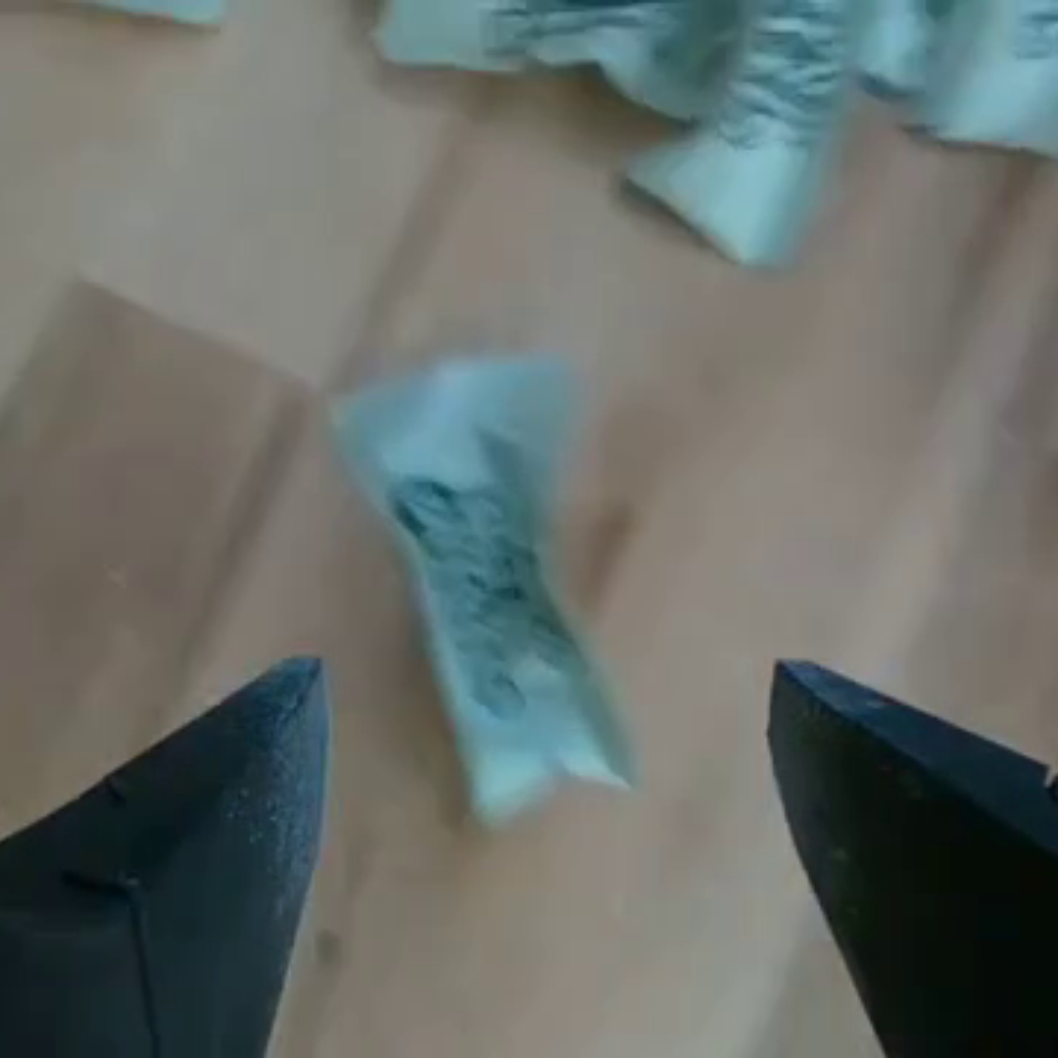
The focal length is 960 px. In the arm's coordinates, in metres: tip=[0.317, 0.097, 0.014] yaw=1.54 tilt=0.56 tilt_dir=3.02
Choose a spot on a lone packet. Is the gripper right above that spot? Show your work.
Lone packet: pixel (486, 615)
Spot straight below the gripper: (539, 697)
Error right in the image ≈ -0.007 m
Error up in the image ≈ 0.011 m
Image right, in the arm's axes = (cos(yaw), sin(yaw)) = (cos(1.54), sin(1.54)) = (0.031, 1.000)
Image up, in the arm's axes = (-sin(yaw), cos(yaw)) = (-1.000, 0.031)
Move = error right × image right + error up × image up = -0.007 × (0.031, 1.000) + 0.011 × (-1.000, 0.031) = (-0.011, -0.007) m
New position = tip + move = (0.317, 0.097) + (-0.011, -0.007) = (0.306, 0.090) m
Length of the move = √((-0.011)² + (-0.007)²) = 0.013 m
Lined up (within 0.02 m)? 0.013 < 0.02, so yes
